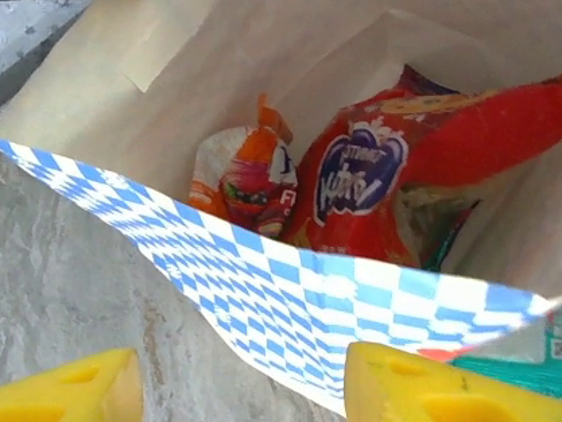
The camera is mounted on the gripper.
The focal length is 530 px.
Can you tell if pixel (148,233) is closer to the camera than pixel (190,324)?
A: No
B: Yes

B: Yes

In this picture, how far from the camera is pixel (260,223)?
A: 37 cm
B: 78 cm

A: 37 cm

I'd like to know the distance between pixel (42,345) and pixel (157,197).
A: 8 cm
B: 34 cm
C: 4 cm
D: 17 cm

B: 34 cm

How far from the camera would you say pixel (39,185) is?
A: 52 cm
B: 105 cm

A: 52 cm

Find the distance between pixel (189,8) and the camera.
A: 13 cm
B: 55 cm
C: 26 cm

C: 26 cm

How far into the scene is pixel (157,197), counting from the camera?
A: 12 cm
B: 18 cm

B: 18 cm

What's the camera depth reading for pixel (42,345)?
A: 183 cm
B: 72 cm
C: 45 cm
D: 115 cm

C: 45 cm

